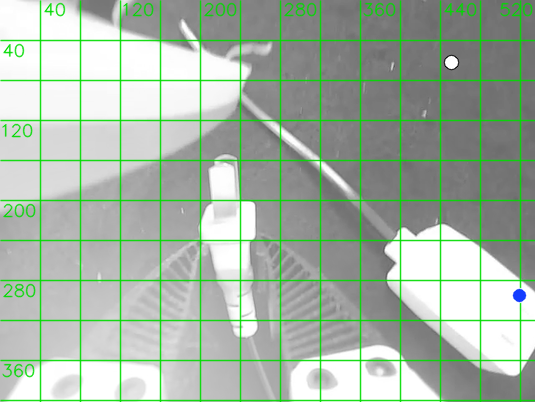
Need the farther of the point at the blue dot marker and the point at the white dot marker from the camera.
the point at the white dot marker
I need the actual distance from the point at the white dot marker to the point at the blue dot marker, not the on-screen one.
4.1in
